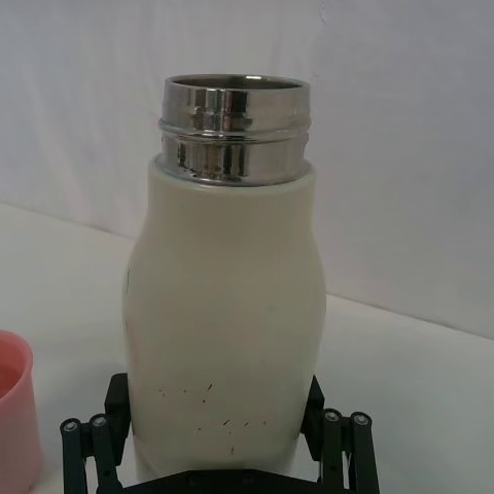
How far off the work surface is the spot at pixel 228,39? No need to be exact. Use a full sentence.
Relative to the work surface, the height of the spot at pixel 228,39 is 232 millimeters.
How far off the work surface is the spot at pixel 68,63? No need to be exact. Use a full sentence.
Relative to the work surface, the height of the spot at pixel 68,63 is 205 millimeters.
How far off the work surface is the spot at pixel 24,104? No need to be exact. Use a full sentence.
The spot at pixel 24,104 is 156 millimeters above the work surface.
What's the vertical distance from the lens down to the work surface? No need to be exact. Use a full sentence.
The lens's height over the work surface is 238 millimeters.
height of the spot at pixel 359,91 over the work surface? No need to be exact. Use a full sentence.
Measured up from the work surface, the spot at pixel 359,91 is at 198 millimeters.
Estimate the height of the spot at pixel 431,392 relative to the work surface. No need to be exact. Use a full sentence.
Relative to the work surface, the height of the spot at pixel 431,392 is 0 millimeters.
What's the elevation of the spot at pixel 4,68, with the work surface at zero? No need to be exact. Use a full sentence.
Relative to the work surface, the height of the spot at pixel 4,68 is 196 millimeters.
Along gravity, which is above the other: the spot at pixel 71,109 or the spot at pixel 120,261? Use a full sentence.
The one that's higher is the spot at pixel 71,109.
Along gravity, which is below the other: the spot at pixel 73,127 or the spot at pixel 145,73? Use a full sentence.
The one that's lower is the spot at pixel 73,127.
